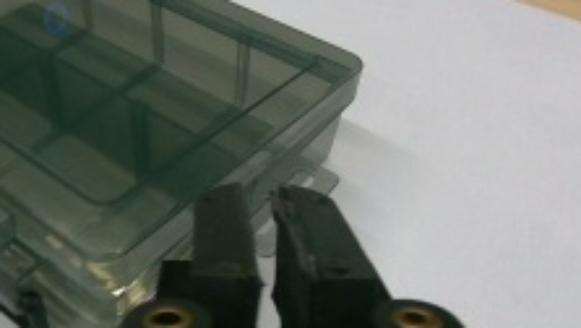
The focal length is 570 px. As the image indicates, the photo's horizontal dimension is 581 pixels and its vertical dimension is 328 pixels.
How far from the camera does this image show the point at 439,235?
22.1cm

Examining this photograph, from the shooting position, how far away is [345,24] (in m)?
0.322

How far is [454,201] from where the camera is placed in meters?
0.235

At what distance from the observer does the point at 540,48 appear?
0.326m

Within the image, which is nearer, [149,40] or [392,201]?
[392,201]

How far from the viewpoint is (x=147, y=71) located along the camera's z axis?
27.0 centimetres

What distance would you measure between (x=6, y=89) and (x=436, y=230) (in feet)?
0.627

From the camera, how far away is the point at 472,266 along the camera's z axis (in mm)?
212

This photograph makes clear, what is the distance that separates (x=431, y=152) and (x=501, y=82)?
7.2 cm

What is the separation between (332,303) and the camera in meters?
0.073

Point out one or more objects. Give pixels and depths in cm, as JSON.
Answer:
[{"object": "box", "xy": [50, 92], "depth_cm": 22.3}]

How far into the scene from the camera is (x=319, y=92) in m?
0.213

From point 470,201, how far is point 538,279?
3.9 cm

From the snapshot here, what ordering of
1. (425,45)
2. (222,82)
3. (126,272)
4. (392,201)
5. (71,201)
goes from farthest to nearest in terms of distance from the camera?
(425,45) > (222,82) > (392,201) > (71,201) > (126,272)

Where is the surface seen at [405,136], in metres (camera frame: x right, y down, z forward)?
(0.049, -0.012, 0.260)

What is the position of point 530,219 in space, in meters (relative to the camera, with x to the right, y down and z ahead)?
(0.092, 0.022, 0.233)

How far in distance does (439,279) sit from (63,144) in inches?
6.11

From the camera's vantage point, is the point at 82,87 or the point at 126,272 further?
the point at 82,87
